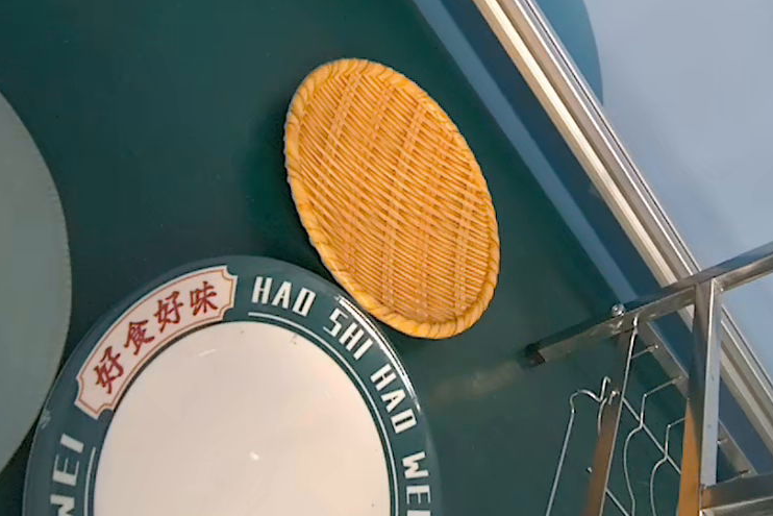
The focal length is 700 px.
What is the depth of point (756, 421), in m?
0.60
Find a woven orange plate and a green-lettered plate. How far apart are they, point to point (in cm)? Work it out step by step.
Woven orange plate: at (393, 193), depth: about 44.3 cm
Green-lettered plate: at (237, 500), depth: about 29.6 cm
Difference in the image plane: about 13.1 cm
Depth difference = 44.3 - 29.6 = 14.7 cm
Total distance = sqrt(difference in the image plane^2 + depth difference^2) = sqrt(13.1^2 + 14.7^2) = 19.7 cm
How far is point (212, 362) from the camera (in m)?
0.30
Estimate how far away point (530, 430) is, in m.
0.47
